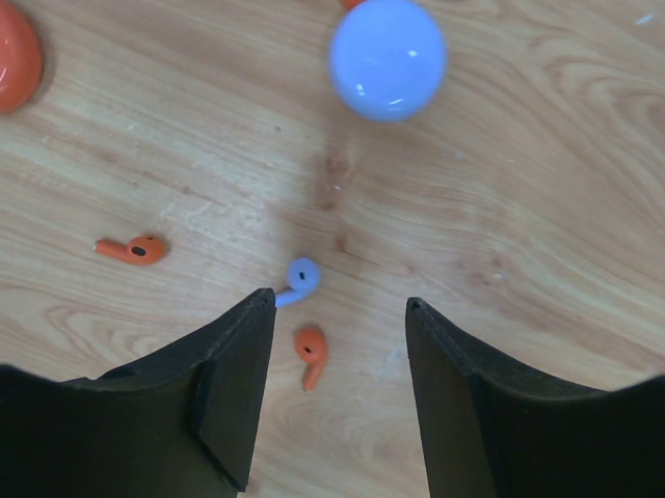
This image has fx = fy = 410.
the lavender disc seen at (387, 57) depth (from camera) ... 6 inches
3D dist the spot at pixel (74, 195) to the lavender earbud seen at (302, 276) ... 4 inches
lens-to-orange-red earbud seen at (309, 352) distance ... 8 inches
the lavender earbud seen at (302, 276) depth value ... 8 inches
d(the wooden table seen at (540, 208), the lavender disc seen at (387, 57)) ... 4 inches
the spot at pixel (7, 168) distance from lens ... 7 inches
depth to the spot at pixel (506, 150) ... 8 inches
